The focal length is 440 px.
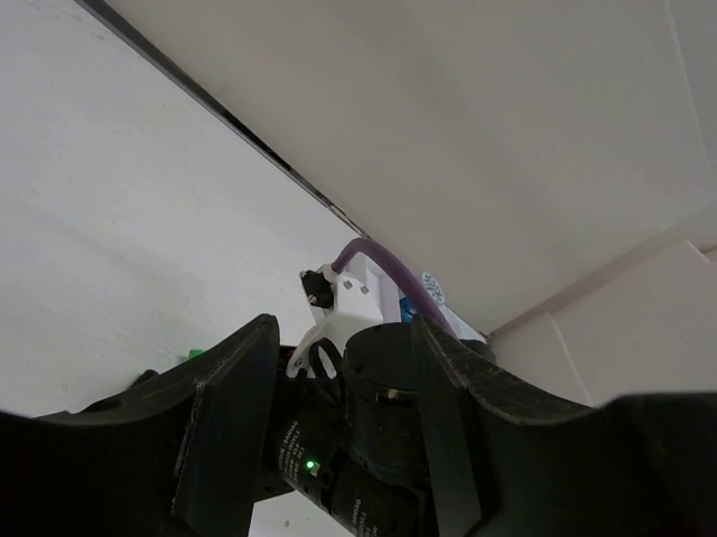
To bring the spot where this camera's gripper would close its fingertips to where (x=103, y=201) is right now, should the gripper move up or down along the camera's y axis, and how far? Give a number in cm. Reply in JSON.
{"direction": "up", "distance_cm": 8.2}

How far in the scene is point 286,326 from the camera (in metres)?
0.495

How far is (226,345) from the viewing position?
0.112m

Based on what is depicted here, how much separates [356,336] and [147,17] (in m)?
0.578

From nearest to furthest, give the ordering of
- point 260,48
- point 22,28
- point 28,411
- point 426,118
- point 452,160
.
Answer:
point 28,411 → point 22,28 → point 260,48 → point 426,118 → point 452,160

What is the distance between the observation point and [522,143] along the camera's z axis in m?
0.722

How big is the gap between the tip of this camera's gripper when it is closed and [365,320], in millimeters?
117

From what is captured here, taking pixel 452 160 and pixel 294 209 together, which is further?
pixel 452 160

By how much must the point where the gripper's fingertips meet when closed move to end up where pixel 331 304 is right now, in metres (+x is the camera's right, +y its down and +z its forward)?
(-0.013, 0.002, 0.123)

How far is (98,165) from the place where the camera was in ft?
1.339

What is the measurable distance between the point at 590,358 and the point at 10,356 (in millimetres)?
947

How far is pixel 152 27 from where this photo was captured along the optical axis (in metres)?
0.570

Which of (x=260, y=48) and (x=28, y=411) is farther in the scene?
(x=260, y=48)

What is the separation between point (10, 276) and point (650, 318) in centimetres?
99.1

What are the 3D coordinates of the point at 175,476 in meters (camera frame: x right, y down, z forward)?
(-0.029, 0.031, 0.067)

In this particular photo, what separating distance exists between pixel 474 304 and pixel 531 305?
0.140 meters

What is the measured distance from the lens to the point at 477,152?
0.730 metres

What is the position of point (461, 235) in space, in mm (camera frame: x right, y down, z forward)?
(196, -78, 862)

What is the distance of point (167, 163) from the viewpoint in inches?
19.08

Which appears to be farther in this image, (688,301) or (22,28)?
(688,301)

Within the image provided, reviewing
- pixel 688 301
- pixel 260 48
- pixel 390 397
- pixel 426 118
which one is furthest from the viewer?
pixel 688 301

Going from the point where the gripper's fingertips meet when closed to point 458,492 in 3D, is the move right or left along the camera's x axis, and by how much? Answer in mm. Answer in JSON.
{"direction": "right", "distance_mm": 24}

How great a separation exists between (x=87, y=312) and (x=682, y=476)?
0.373m

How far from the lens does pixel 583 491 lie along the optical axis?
0.139 ft

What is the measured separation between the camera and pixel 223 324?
424 mm

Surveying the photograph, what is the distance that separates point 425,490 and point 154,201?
1.250 feet

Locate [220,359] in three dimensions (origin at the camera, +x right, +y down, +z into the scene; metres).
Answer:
(-0.032, 0.019, 0.100)
